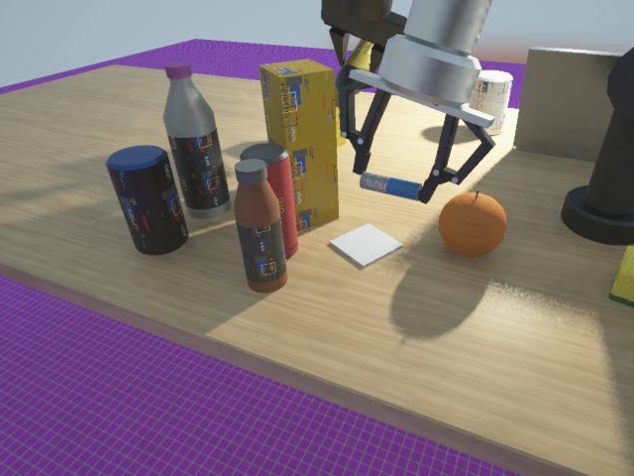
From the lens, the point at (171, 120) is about 550 mm away.
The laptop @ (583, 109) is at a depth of 652 mm.
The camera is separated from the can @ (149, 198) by 510 mm.
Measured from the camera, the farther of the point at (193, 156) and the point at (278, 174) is the point at (193, 156).
